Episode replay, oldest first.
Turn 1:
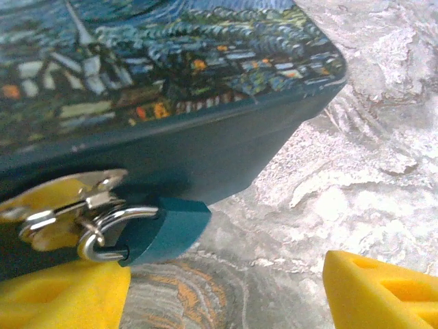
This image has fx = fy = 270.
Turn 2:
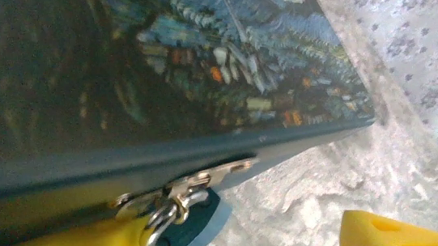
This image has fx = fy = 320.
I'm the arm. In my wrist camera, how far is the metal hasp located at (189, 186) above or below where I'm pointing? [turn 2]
Up 2 centimetres.

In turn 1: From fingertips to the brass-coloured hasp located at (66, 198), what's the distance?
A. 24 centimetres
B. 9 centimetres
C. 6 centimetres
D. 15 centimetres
C

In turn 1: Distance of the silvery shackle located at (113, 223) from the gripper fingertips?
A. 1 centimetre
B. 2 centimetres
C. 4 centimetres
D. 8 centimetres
C

